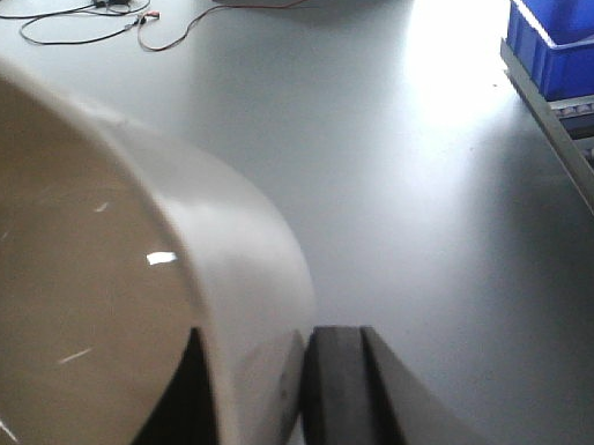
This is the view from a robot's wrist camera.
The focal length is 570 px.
How far away does pixel x=242, y=205 sit from the point where this was shot?
Options: 486 mm | 244 mm | 123 mm | 62 mm
=> 123 mm
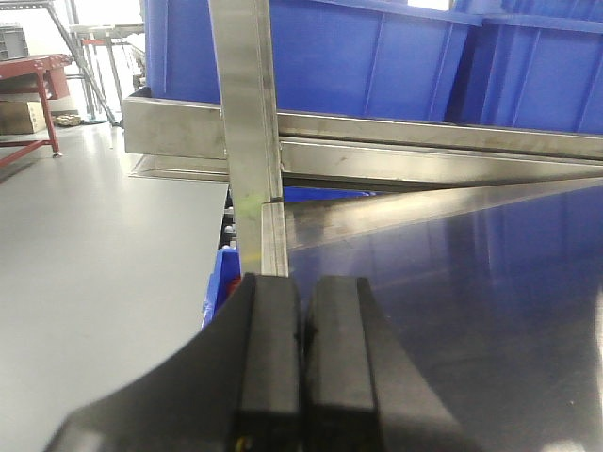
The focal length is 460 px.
How far away does pixel x=575, y=104 sit from the point where this was shot?
Options: 182 mm | 641 mm | 1201 mm | 342 mm
=> 641 mm
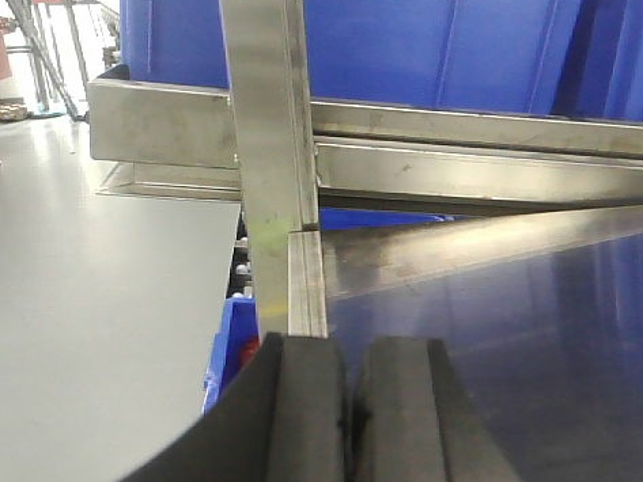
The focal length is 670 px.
How far away does pixel x=105, y=465 sit from the point where this was shot?
Options: 926 mm | 1369 mm | 424 mm | 627 mm
=> 1369 mm
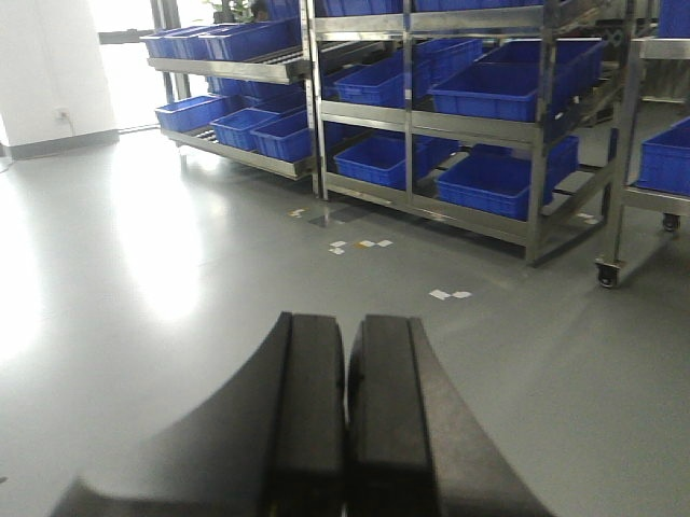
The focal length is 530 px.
How far away does pixel x=192, y=397 sit from the point where this was shot?
Options: 3133 mm | 1508 mm
=> 1508 mm
